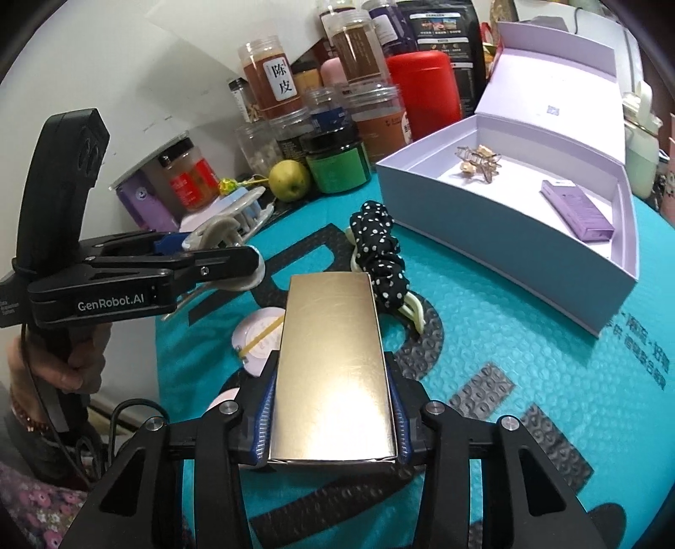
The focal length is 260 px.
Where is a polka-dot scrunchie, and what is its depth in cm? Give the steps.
Pixel: (378, 248)
Edges: (356, 262), (399, 250)
Apparent size = sqrt((399 - 356)^2 + (262 - 250)^2) = 45 px
Actual size: about 3.0 cm
Distance from the camera = focal length * actual size / apparent size = 260 * 3.0 / 45 = 17.3 cm
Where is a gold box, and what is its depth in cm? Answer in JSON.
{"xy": [331, 414], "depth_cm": 8.5}
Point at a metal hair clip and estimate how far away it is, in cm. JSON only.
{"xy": [481, 158], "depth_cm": 22.6}
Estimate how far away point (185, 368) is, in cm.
18.8
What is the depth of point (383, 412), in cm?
8.4
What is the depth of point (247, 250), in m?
0.150
